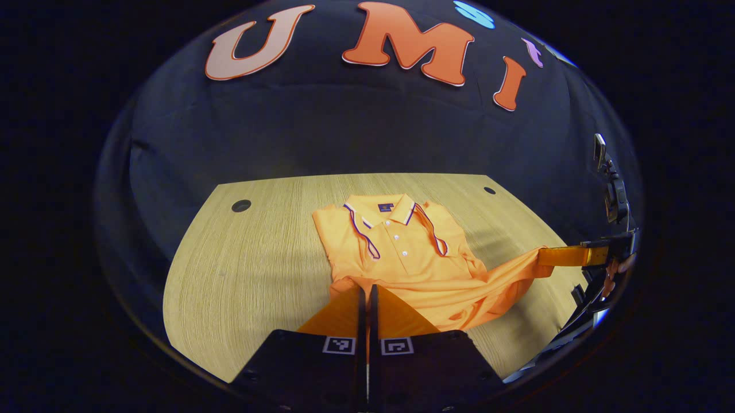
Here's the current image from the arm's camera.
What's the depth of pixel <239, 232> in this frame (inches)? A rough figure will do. 13 inches
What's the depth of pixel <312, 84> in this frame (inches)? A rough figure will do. 14 inches
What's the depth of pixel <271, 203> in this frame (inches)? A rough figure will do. 17 inches
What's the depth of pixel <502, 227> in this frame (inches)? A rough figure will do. 17 inches
